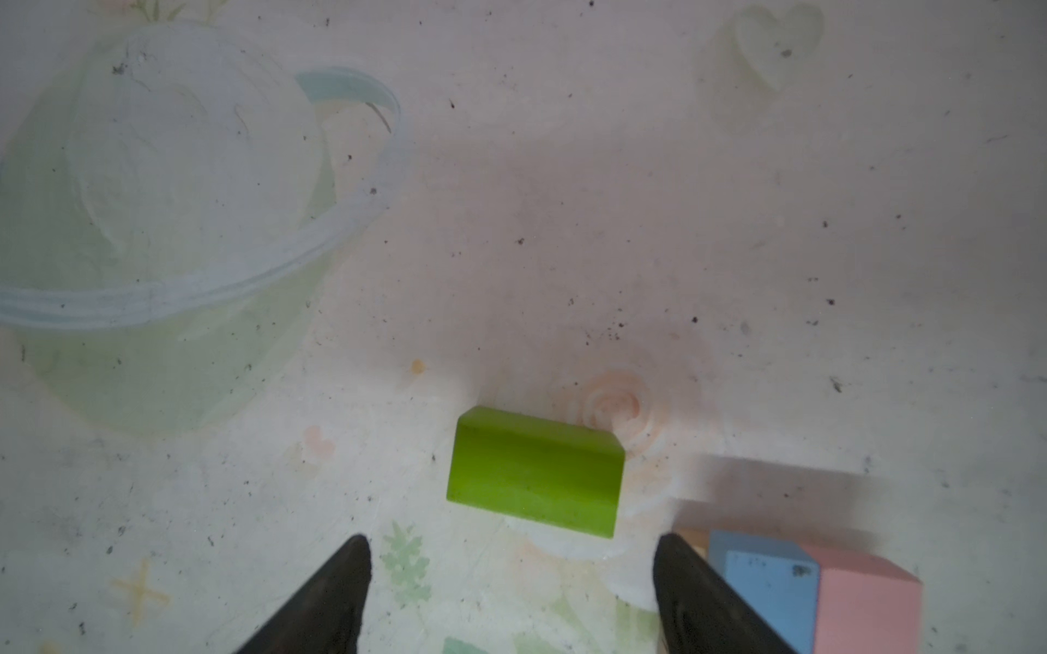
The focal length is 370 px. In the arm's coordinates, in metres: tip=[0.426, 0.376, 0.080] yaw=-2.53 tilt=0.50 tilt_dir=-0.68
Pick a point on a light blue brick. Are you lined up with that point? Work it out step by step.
Light blue brick: at (764, 589)
Going straight down, the gripper lands at: (524, 500)
Gap right in the image ≈ 0.080 m
Gap up in the image ≈ -0.024 m
Image right, in the arm's axes = (cos(yaw), sin(yaw)) = (cos(-2.53), sin(-2.53)) = (-0.819, -0.574)
Image up, in the arm's axes = (-sin(yaw), cos(yaw)) = (0.574, -0.819)
Move = gap right * image right + gap up * image up = 0.080 * (-0.819, -0.574) + (-0.024) * (0.574, -0.819) = (-0.079, -0.026) m
New position = tip + move = (0.426, 0.376) + (-0.079, -0.026) = (0.347, 0.350) m
Length of the move = sqrt((-0.079)^2 + (-0.026)^2) = 0.083 m
Lined up (within 0.02 m)? 0.083 >= 0.02, so no
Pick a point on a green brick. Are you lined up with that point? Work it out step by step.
Green brick: at (535, 470)
Going straight down, the gripper lands at: (524, 500)
Gap right in the image ≈ 0.005 m
Gap up in the image ≈ 0.010 m
Image right, in the arm's axes = (cos(yaw), sin(yaw)) = (cos(-2.53), sin(-2.53)) = (-0.819, -0.574)
Image up, in the arm's axes = (-sin(yaw), cos(yaw)) = (0.574, -0.819)
Move = gap right * image right + gap up * image up = 0.005 * (-0.819, -0.574) + 0.010 * (0.574, -0.819) = (0.002, -0.011) m
New position = tip + move = (0.426, 0.376) + (0.002, -0.011) = (0.428, 0.365) m
Length of the move = sqrt(0.002^2 + (-0.011)^2) = 0.011 m
Lined up (within 0.02 m)? 0.011 < 0.02, so yes
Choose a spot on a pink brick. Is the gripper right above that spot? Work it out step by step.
Pink brick: at (868, 600)
Going straight down, the gripper lands at: (524, 500)
Gap right in the image ≈ 0.111 m
Gap up in the image ≈ -0.025 m
Image right, in the arm's axes = (cos(yaw), sin(yaw)) = (cos(-2.53), sin(-2.53)) = (-0.819, -0.574)
Image up, in the arm's axes = (-sin(yaw), cos(yaw)) = (0.574, -0.819)
Move = gap right * image right + gap up * image up = 0.111 * (-0.819, -0.574) + (-0.025) * (0.574, -0.819) = (-0.105, -0.043) m
New position = tip + move = (0.426, 0.376) + (-0.105, -0.043) = (0.321, 0.333) m
Length of the move = sqrt((-0.105)^2 + (-0.043)^2) = 0.113 m
Lined up (within 0.02 m)? 0.113 >= 0.02, so no
